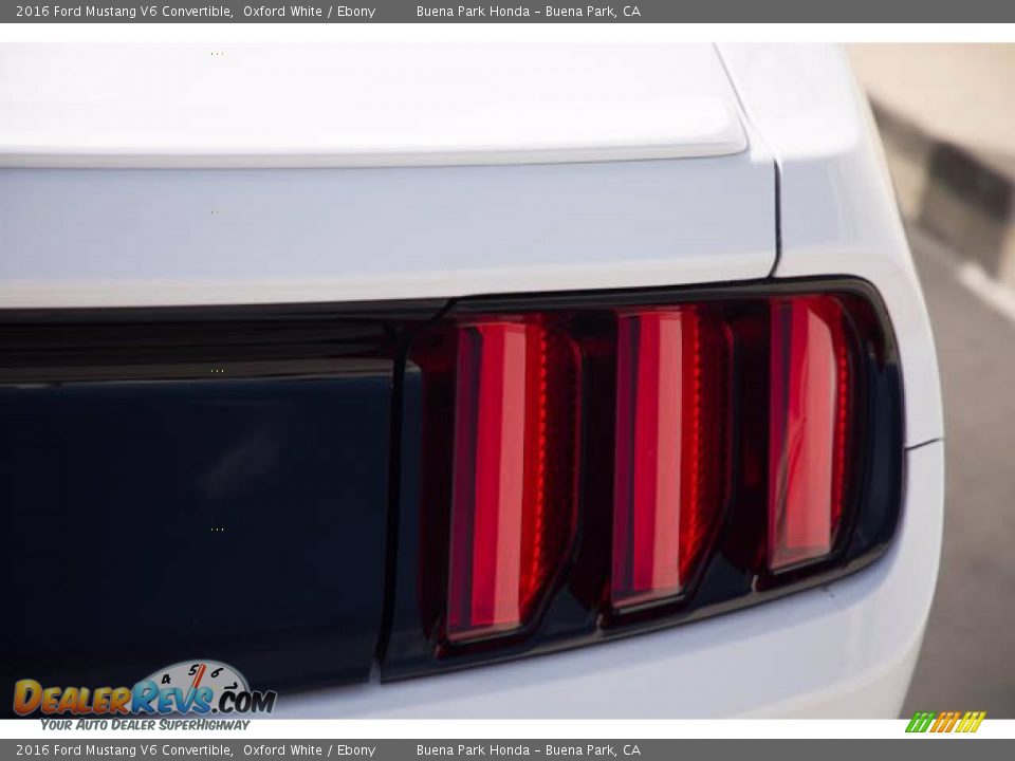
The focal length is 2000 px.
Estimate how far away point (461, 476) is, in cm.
129.1
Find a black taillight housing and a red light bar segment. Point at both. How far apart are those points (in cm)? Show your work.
Black taillight housing: pixel (635, 461), depth ≈ 132.0 cm
Red light bar segment: pixel (510, 474), depth ≈ 129.6 cm
Difference in the image plane ≈ 8.3 cm
Depth difference = 132.0 - 129.6 = 2.4 cm
Total distance = √(difference in the image plane² + depth difference²) = √(8.3² + 2.4²) = 8.6 cm
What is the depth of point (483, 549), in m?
1.307
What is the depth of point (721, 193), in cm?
125.6
